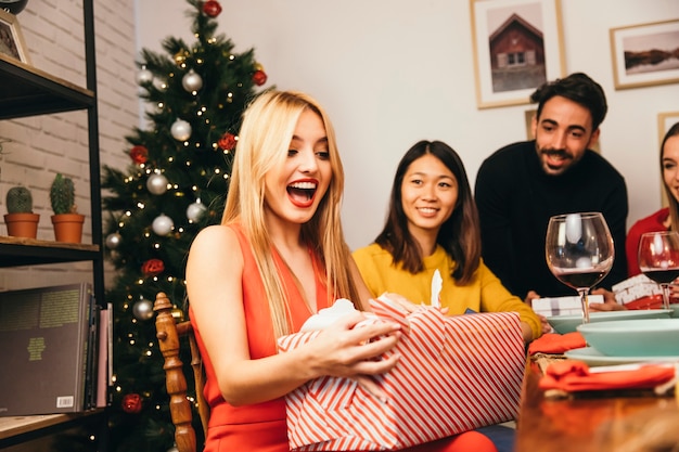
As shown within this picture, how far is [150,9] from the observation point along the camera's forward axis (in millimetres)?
3879

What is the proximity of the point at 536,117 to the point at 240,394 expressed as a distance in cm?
222

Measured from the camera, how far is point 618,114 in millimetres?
3305

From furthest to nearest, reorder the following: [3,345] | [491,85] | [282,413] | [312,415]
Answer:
1. [491,85]
2. [3,345]
3. [282,413]
4. [312,415]

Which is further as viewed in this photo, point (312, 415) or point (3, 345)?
point (3, 345)

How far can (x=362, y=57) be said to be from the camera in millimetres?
3629

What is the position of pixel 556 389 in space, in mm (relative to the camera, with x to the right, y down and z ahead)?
(230, 174, 713)

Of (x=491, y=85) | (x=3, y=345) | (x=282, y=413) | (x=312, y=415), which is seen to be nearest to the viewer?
(x=312, y=415)

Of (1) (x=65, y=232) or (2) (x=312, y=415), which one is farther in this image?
(1) (x=65, y=232)

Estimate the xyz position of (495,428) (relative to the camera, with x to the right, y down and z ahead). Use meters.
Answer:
(0.39, 0.51, 1.67)

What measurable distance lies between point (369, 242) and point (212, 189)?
1.01m

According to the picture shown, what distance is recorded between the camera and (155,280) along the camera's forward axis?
9.25 feet

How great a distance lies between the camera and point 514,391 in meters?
1.24

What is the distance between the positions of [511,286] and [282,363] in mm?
2018

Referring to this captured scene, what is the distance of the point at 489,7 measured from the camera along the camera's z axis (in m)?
3.48

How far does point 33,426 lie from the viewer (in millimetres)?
2090

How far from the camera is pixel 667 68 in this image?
10.7ft

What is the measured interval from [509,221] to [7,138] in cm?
212

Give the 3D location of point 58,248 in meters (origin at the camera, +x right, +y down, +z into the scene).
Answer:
(-0.94, 0.08, 2.24)

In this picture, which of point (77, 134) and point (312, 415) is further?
point (77, 134)

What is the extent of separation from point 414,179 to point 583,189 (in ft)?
3.01

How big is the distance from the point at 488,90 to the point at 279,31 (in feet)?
3.90

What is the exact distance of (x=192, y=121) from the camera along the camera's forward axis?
9.79 feet
